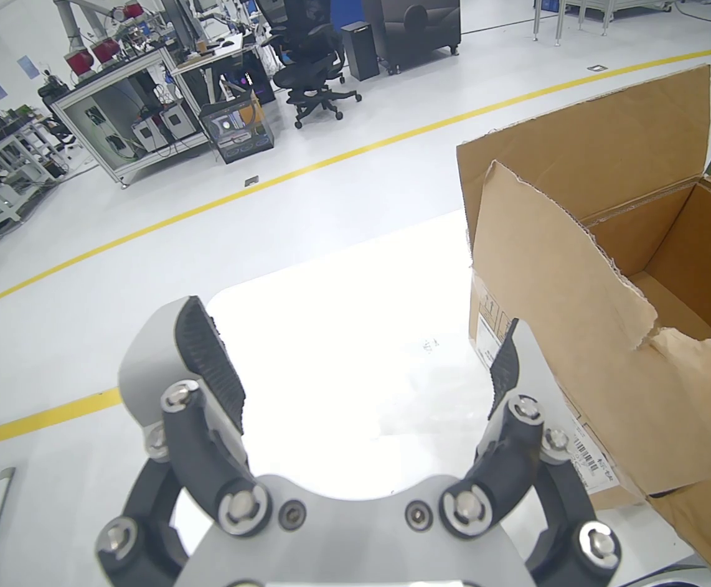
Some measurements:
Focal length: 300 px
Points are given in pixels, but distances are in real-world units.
Tell me how far it is between point x=492, y=60 and point x=538, y=43. Tell me briefly.
Answer:
About 0.6 m.
how far away is point x=446, y=226 from the camera in this shot
Tell me briefly.
Answer:
It's roughly 0.6 m from the lens.
Please verify whether the lens is less than 3 m from point x=281, y=192. (yes/no)
Answer:
yes
